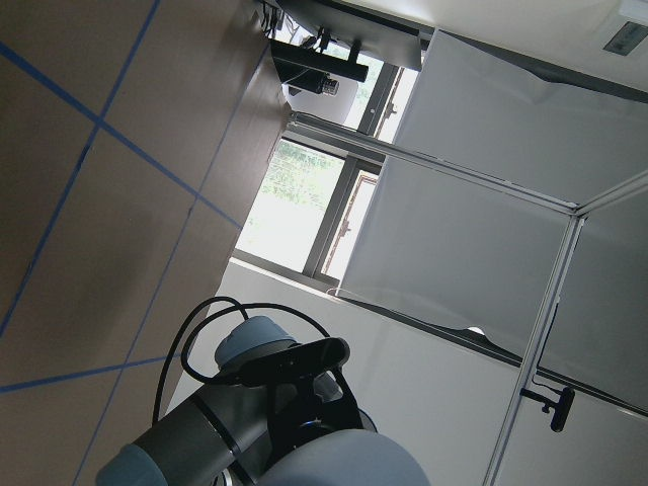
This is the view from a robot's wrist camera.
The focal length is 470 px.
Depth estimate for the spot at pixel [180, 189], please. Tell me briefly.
It's roughly 3.1 ft from the lens.
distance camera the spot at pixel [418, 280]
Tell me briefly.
About 8.5 ft.
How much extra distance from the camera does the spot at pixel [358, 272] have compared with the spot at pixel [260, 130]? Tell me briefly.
Close to 4.5 ft.
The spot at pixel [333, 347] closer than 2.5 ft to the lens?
Yes.
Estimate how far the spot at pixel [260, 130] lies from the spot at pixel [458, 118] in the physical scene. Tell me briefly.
Roughly 6.0 ft.
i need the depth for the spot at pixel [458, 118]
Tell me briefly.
About 9.1 ft from the camera.
